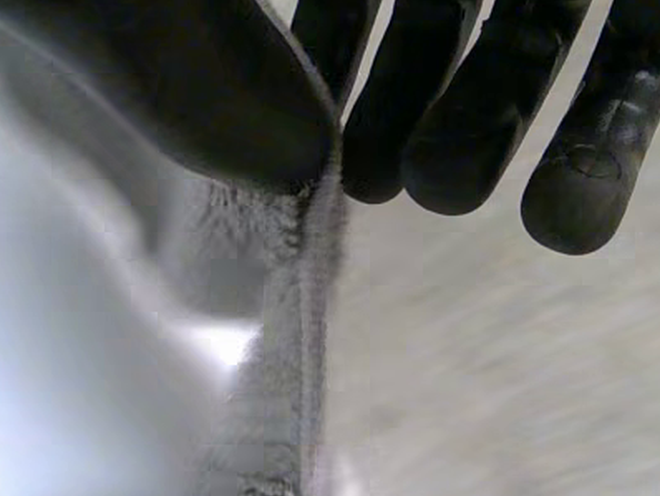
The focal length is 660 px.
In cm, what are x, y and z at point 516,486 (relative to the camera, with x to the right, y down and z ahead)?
(16.1, 20.7, 55.5)

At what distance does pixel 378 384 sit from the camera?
2.064 ft

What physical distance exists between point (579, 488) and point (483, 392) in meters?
0.110

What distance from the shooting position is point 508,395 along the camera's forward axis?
0.564 meters

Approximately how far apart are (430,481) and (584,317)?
20.7 cm

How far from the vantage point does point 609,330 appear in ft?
1.718

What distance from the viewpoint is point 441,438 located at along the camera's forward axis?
23.30 inches

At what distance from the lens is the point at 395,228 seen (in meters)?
0.632

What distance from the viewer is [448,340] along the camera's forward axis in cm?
59.5

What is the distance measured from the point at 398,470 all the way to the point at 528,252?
237 mm

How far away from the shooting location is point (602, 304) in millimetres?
528

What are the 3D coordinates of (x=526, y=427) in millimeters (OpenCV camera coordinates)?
(170, 154, 554)

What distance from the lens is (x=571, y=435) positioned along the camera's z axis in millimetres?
535

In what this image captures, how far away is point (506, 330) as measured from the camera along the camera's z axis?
22.37 inches

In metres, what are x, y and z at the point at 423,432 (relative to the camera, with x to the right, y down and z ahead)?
(0.087, 0.171, 0.602)
